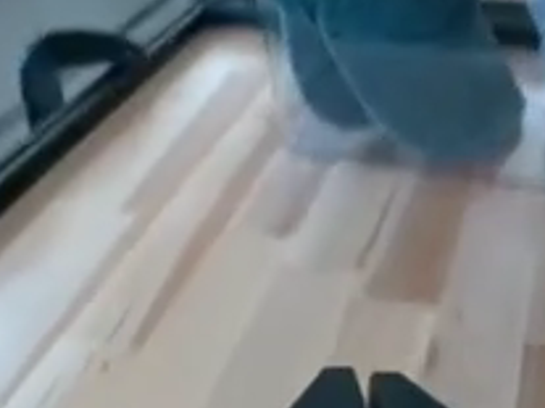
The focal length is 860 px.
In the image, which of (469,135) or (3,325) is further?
(469,135)

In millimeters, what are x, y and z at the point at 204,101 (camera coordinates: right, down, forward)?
(-50, -74, 636)

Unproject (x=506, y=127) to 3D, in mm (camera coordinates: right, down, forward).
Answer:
(149, -48, 540)

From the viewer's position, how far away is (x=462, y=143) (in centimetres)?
54.4

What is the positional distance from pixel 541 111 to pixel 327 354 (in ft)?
0.822

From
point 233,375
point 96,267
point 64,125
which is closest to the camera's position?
point 233,375

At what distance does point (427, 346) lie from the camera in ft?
1.295

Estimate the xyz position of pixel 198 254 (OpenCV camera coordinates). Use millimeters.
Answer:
(-40, 28, 471)

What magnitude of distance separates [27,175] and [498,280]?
0.298m

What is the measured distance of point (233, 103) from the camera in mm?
628

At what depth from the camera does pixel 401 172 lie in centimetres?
53.0

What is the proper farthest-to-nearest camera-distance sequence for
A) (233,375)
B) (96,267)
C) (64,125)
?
(64,125) → (96,267) → (233,375)

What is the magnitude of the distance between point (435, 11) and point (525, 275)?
0.630ft

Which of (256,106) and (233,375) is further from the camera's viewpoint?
(256,106)

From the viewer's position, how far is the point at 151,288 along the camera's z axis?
449mm

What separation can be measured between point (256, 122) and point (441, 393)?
28.4 centimetres

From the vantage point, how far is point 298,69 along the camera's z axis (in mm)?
566

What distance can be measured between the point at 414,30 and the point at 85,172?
0.228 metres

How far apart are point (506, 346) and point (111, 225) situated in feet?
0.782

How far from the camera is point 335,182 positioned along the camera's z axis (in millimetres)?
527

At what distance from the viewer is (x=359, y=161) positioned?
0.544 m

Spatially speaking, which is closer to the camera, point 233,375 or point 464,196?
point 233,375

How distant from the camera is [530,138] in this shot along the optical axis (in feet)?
1.787
